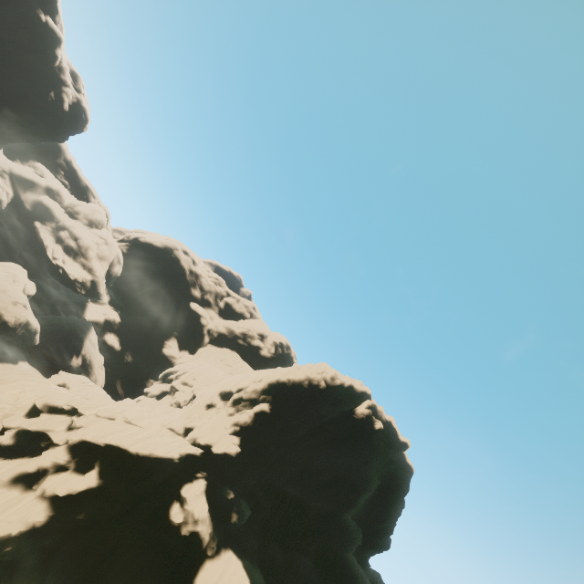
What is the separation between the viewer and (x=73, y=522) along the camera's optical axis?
2247 cm

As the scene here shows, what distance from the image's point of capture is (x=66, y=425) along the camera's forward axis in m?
29.7

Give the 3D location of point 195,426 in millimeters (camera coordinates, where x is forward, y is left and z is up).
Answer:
(35719, 11776, -16464)

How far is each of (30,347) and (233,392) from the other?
1917 inches

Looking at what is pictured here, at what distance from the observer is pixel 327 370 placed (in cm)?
4159

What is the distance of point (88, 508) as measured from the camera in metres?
23.1

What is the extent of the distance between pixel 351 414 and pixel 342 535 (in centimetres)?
1517

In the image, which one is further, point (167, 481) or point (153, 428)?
point (153, 428)

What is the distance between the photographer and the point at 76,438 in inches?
1064

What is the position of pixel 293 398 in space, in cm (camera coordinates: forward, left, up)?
(3841, -18, -1398)

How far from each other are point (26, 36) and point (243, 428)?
67361mm

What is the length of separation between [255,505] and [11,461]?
2430 cm

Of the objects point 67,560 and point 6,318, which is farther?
point 6,318

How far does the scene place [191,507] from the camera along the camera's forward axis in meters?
27.0

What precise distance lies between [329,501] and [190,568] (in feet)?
61.8

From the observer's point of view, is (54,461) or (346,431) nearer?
(54,461)

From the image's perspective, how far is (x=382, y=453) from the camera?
41.3 m

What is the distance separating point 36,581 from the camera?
66.5ft

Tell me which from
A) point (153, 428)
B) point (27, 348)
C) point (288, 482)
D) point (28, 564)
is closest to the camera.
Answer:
point (28, 564)

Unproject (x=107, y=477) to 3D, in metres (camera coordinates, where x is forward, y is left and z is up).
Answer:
(24.94, 15.78, -15.86)

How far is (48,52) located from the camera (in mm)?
48938

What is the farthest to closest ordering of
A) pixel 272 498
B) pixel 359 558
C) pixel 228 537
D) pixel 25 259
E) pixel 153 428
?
1. pixel 25 259
2. pixel 359 558
3. pixel 272 498
4. pixel 153 428
5. pixel 228 537

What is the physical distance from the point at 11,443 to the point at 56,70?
197 ft
